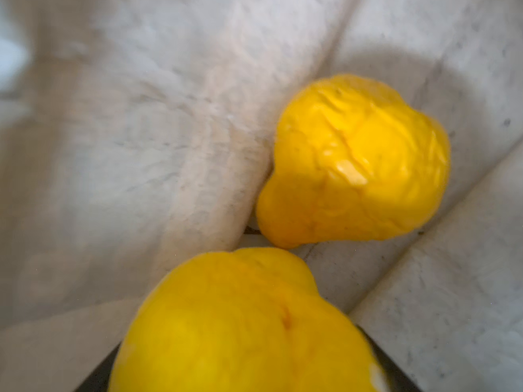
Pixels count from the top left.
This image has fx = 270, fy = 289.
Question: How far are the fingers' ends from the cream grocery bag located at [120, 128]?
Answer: 78 mm

